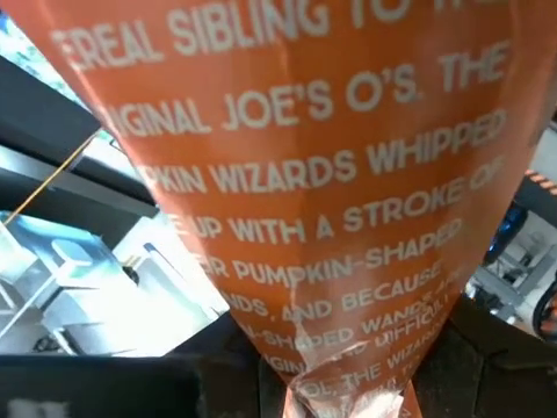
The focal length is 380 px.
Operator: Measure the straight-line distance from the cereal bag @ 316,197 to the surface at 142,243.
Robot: 334.8 cm
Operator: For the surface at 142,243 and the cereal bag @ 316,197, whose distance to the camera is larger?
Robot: the surface at 142,243
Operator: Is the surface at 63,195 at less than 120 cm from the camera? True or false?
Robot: false
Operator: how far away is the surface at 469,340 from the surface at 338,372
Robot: 2.3 cm
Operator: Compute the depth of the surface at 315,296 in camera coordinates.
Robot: 5.3 cm
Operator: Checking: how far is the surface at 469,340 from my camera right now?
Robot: 6.1 cm
